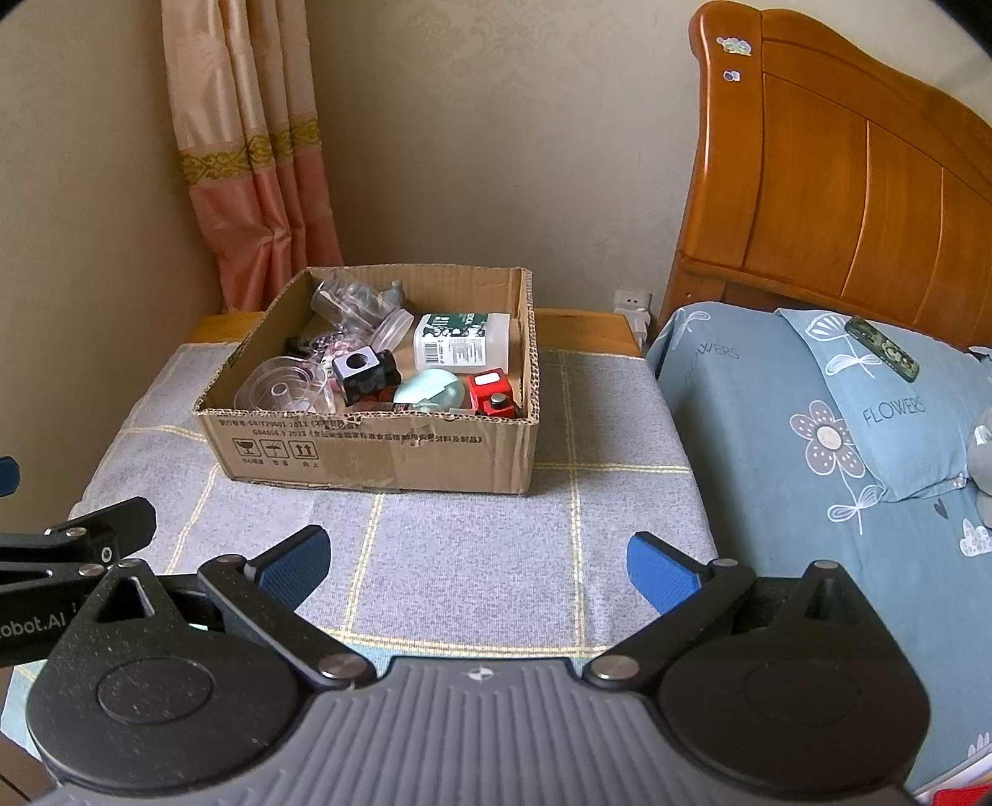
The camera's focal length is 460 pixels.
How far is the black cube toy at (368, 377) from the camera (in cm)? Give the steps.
Real size ≈ 3.9 cm
Opposite edges: (357, 350), (375, 394)
Apparent size = √((375 − 357)² + (394 − 350)²) = 48 px
Distance from the camera = focal length × real size ÷ apparent size = 460 × 3.9 ÷ 48 = 37.4 cm
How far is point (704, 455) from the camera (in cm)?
58.9
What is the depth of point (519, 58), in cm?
67.6
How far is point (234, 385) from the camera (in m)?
0.34
